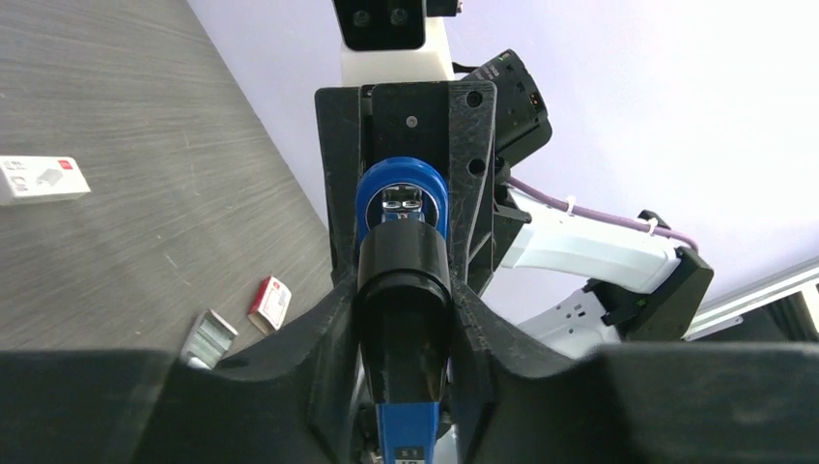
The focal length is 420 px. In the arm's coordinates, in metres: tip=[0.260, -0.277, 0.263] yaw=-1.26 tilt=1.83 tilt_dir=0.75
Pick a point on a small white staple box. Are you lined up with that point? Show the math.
Small white staple box: pixel (41, 179)
Going straight down, the gripper lands: below the picture
Offset right in the picture ~ -0.143 m
Offset up in the picture ~ 0.157 m
Picture right, in the arm's axes = (cos(yaw), sin(yaw)) = (cos(-1.26), sin(-1.26)) = (0.306, -0.952)
Picture up, in the arm's axes = (-sin(yaw), cos(yaw)) = (0.952, 0.306)
Move = offset right * picture right + offset up * picture up = -0.143 * (0.306, -0.952) + 0.157 * (0.952, 0.306) = (0.106, 0.184) m
Target = tip + move = (0.260, -0.277) + (0.106, 0.184) = (0.366, -0.093) m
Length of the move = sqrt(0.106**2 + 0.184**2) = 0.212 m
Lined up (within 0.02 m)? 0.212 >= 0.02, so no
